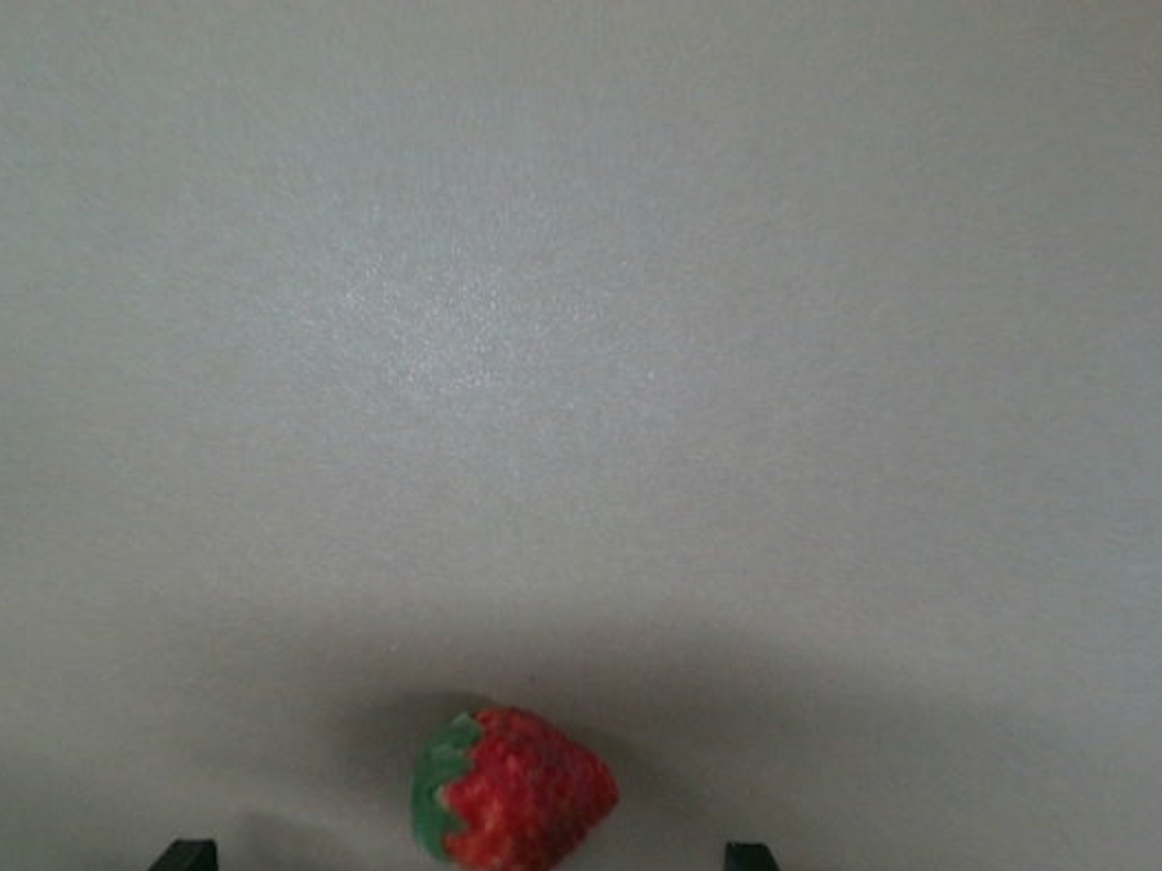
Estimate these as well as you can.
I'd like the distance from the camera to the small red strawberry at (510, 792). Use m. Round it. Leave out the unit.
0.15
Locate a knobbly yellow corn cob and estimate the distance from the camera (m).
Not in the image.
